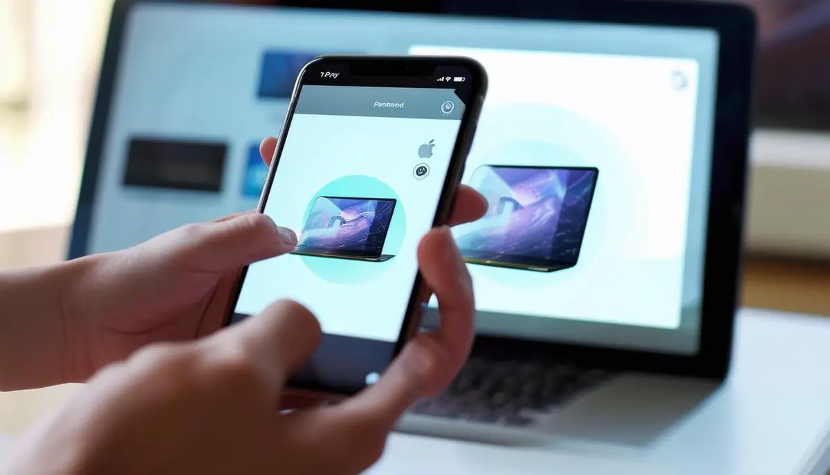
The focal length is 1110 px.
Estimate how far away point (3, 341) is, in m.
0.47
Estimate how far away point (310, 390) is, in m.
0.42
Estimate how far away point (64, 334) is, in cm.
46.6
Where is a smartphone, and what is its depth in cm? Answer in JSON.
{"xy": [361, 203], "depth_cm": 46.0}
